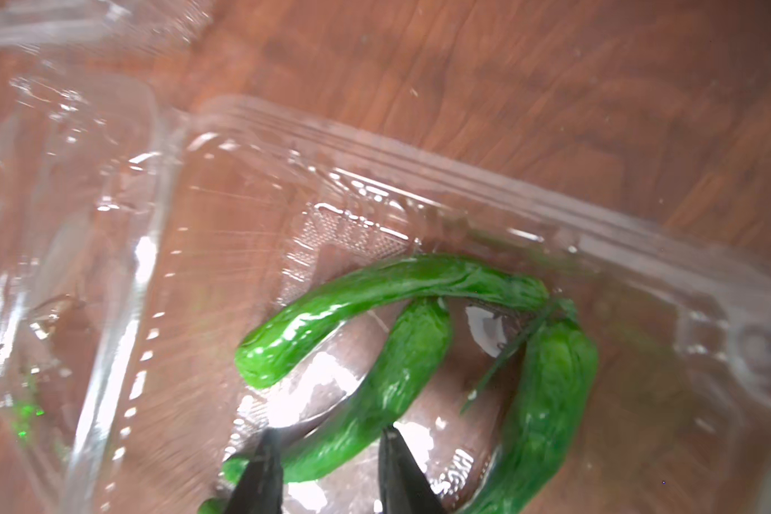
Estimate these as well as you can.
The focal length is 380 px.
gripper-frame offset to the container at (168, 223)? A rough figure will do. Answer in a sentence. Travel 3 inches left, 1 inch up and 3 inches forward.
